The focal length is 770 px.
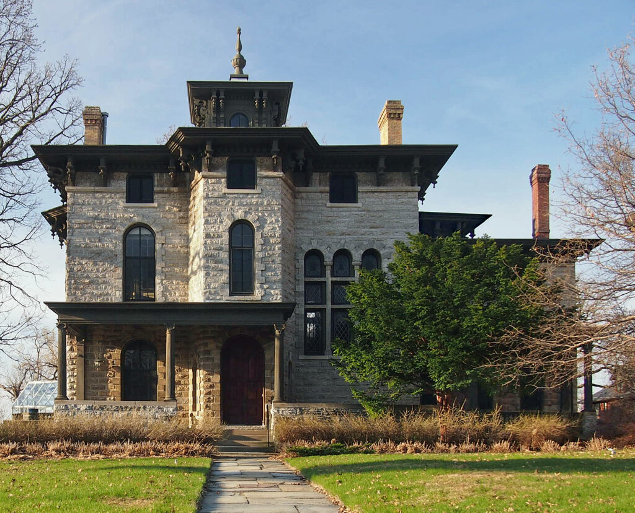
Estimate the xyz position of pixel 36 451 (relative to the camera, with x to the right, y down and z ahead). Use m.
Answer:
(-6.39, 4.44, 17.59)

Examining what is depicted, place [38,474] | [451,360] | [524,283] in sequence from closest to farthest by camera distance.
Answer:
1. [38,474]
2. [524,283]
3. [451,360]

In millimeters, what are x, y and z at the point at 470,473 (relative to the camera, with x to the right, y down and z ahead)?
(2666, 3781, 13477)

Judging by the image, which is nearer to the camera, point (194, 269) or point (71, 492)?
point (71, 492)

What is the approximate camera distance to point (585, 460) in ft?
51.8

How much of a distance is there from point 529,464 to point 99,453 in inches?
373

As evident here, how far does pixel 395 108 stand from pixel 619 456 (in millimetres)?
15960

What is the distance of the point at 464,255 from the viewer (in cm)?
2394

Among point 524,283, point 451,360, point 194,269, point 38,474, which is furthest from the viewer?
point 194,269

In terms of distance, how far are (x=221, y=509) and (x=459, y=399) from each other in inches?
668

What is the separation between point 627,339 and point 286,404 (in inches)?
424

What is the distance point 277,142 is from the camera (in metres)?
25.7

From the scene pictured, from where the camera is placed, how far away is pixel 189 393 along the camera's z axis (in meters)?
25.8

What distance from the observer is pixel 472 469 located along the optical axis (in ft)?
45.9

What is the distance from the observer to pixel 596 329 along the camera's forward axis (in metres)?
14.6

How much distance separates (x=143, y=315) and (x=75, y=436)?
5.89 metres

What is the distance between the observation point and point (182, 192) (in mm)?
27219

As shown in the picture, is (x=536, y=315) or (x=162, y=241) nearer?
(x=536, y=315)

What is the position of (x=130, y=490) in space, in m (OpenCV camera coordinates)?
(-2.80, 3.50, 11.56)

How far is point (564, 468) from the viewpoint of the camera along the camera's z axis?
14.3m

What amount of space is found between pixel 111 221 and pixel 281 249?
6.16 metres

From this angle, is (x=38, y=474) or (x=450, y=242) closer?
(x=38, y=474)

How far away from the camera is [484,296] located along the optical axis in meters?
21.3
